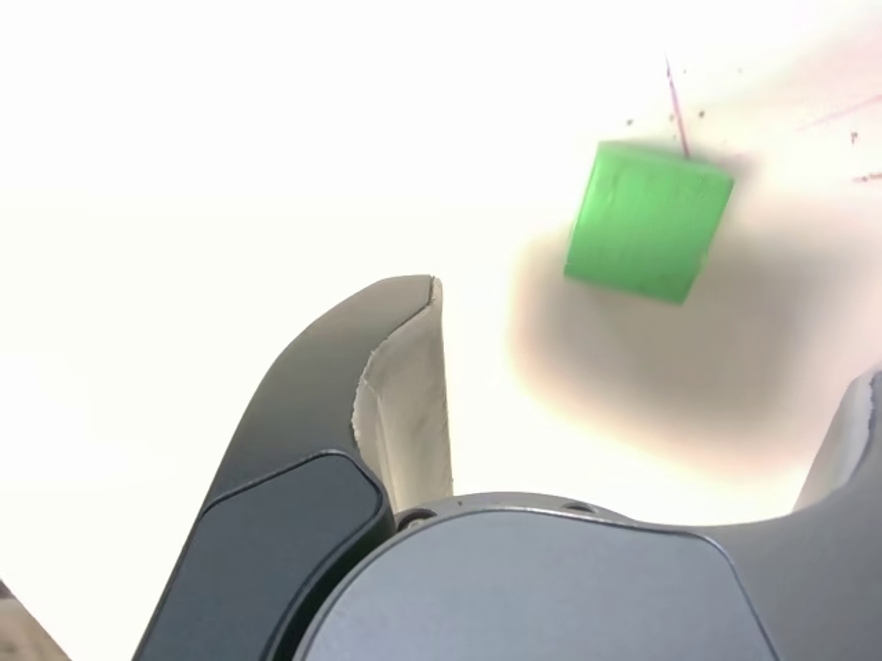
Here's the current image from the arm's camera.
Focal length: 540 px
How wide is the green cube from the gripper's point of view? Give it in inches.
roughly 1.5 inches
